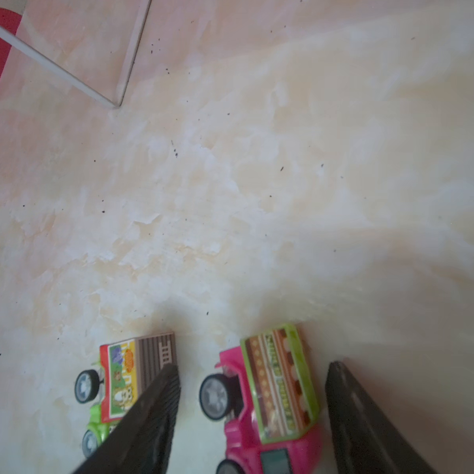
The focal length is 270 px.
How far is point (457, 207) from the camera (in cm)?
9.0
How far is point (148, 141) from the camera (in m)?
0.191
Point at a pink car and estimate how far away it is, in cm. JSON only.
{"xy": [273, 435], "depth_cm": 8.0}
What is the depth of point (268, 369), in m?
0.086
